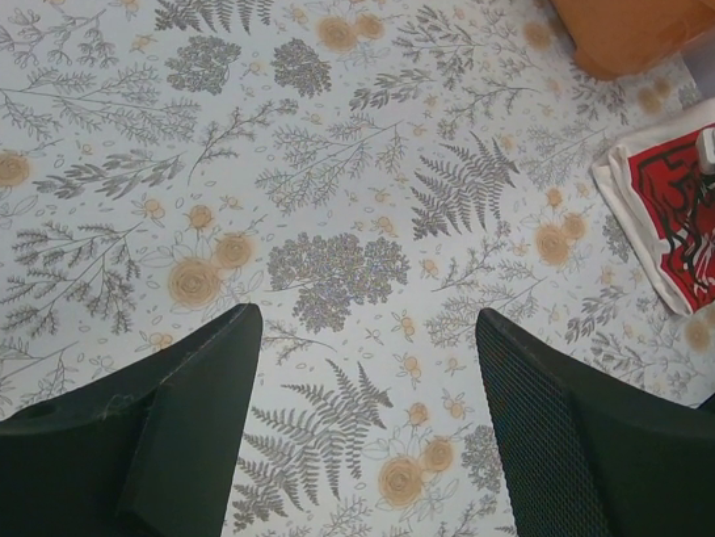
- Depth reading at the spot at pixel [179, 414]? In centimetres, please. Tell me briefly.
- About 9.2 cm.
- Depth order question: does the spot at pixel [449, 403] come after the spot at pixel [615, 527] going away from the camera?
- yes
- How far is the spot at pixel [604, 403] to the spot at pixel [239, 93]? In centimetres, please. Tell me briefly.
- roughly 44.8 cm
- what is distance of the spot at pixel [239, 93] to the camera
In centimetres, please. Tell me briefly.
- 46.4 cm or so.
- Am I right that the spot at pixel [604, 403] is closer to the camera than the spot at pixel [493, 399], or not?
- yes
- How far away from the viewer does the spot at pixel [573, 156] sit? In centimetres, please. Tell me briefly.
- Looks like 58.7 cm.
